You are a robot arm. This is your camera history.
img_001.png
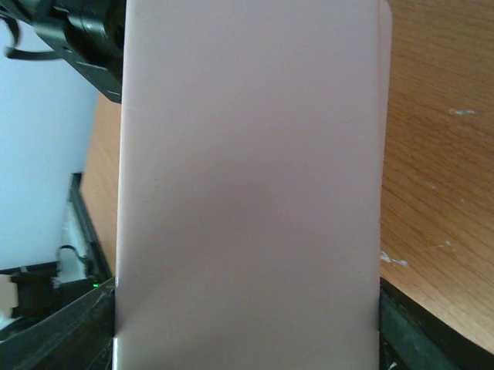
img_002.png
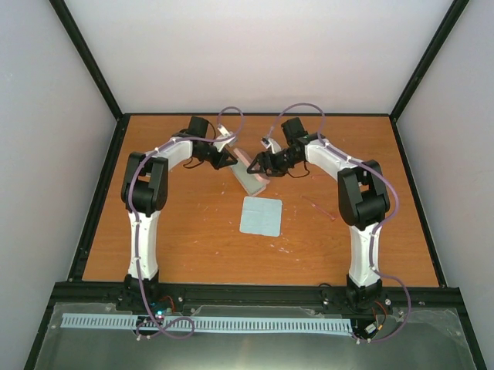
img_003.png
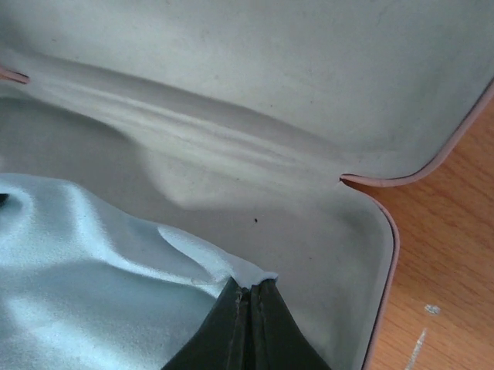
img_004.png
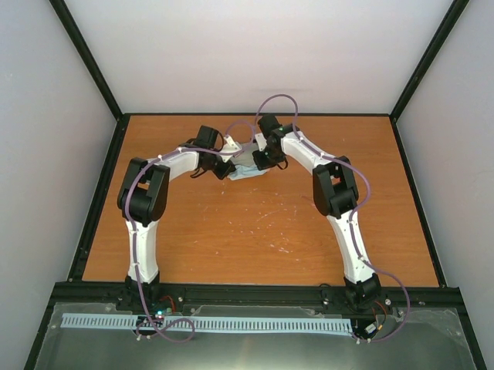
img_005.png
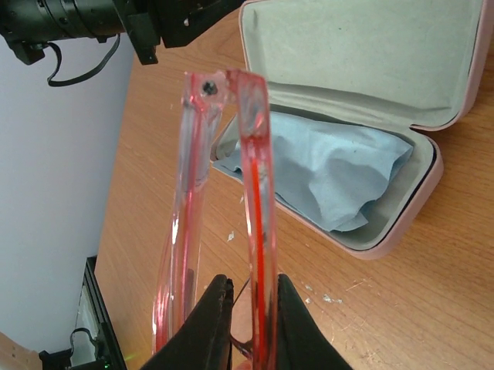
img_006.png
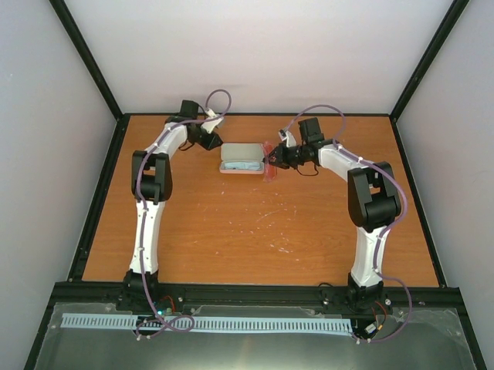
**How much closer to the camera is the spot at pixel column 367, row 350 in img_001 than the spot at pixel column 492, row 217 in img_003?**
2.5 cm

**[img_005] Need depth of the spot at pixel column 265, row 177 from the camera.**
9.4 cm

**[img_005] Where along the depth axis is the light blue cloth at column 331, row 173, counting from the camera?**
17.1 cm

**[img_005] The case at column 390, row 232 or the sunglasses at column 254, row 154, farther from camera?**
The case

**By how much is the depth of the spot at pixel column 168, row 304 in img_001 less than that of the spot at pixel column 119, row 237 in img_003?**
2.1 cm

